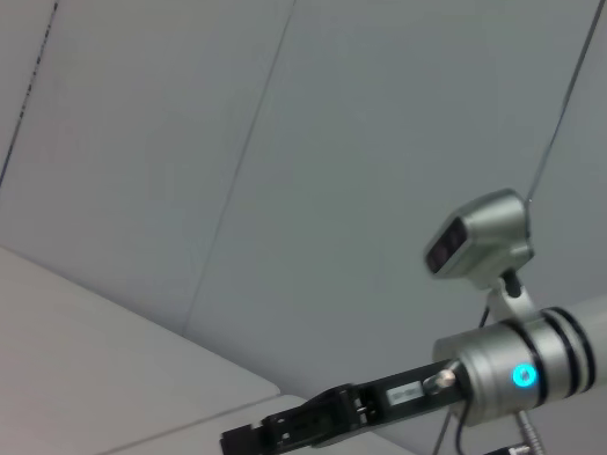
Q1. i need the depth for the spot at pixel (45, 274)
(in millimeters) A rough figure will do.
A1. 1063 millimeters

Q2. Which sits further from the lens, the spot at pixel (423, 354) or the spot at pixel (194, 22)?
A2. the spot at pixel (194, 22)

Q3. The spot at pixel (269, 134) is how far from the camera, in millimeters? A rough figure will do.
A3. 977 millimeters

